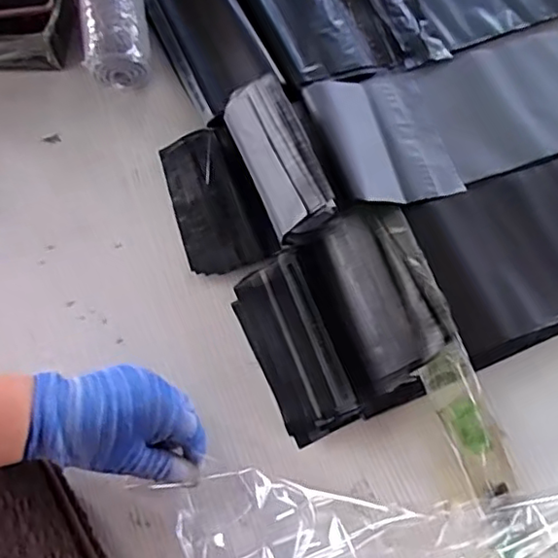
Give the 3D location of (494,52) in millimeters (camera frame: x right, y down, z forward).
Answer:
(216, -228, 596)

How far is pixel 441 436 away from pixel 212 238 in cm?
25.2

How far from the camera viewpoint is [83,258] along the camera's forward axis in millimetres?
548

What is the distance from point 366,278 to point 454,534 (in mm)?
193

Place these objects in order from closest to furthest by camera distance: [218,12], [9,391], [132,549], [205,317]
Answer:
1. [9,391]
2. [132,549]
3. [205,317]
4. [218,12]

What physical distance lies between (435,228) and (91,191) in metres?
0.313

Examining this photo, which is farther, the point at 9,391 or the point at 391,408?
the point at 391,408

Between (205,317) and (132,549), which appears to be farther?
(205,317)

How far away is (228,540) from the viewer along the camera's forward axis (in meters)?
0.462

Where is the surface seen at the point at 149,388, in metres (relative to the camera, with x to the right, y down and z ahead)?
(-0.091, 0.076, 0.444)

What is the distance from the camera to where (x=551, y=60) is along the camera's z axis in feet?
1.949

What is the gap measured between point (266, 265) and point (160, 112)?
0.584ft

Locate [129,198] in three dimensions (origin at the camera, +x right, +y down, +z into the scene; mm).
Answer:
(-136, -74, 562)

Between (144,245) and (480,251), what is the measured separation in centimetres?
29.7

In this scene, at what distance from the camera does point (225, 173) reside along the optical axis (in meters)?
0.561

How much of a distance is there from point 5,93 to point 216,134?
204 mm

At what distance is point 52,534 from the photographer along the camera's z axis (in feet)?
1.412

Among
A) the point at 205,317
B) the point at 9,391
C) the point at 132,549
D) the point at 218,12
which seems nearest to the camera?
the point at 9,391

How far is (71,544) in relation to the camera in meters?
0.436

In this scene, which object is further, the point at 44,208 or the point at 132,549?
the point at 44,208

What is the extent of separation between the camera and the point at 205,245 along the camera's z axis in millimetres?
543

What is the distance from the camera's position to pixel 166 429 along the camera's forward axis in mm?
439

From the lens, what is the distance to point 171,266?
541 millimetres
